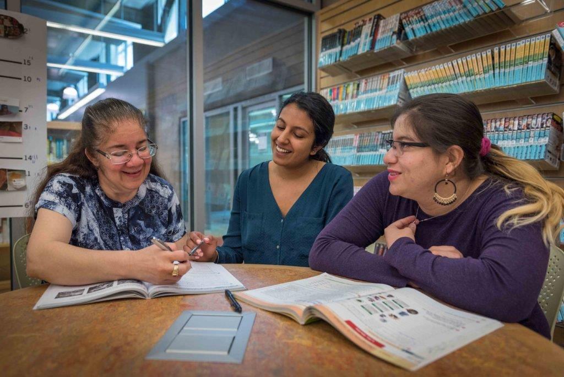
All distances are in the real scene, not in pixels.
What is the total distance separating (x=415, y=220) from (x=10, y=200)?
2.31m

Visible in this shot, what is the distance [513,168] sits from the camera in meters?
1.23

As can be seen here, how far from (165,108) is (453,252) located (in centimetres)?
309

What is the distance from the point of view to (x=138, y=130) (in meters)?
1.38

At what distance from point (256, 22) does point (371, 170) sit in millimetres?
2035

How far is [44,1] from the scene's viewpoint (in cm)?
273

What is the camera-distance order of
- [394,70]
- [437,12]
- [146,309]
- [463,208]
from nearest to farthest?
[146,309] < [463,208] < [437,12] < [394,70]

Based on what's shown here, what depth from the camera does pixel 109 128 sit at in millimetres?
1334

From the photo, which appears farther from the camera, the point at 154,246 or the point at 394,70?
the point at 394,70

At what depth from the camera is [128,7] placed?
124 inches

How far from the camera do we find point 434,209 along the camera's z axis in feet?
4.22

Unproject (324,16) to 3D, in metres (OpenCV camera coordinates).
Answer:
(0.45, -1.84, 4.14)

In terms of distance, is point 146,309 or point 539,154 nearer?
point 146,309

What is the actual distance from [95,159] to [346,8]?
10.9 feet

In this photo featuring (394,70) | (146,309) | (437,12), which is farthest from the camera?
(394,70)

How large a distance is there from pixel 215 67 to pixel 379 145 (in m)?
1.82

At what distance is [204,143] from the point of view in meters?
3.53

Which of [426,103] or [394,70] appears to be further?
[394,70]

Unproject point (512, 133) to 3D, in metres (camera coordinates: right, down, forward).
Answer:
(1.47, -0.35, 2.48)

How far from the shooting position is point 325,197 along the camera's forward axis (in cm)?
172

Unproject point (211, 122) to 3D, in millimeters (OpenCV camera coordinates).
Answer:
(-712, -668, 3900)

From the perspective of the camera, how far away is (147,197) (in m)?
1.51

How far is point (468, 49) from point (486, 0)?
0.43 metres
